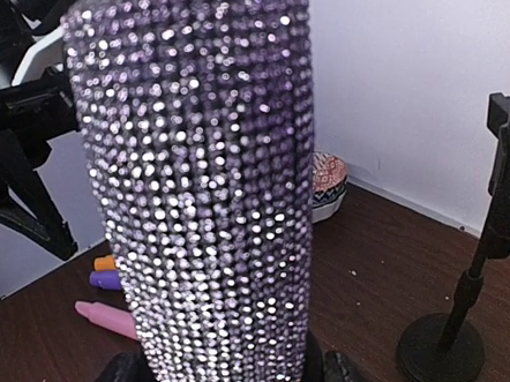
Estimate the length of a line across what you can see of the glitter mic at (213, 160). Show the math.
Physical span: about 3.5 cm
Edge pixels: (89, 171), (312, 152)
Apparent span = sqrt((312 - 89)^2 + (171 - 152)^2) = 224 px
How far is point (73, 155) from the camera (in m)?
0.642
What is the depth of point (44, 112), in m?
0.230
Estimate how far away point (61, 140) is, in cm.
62.2
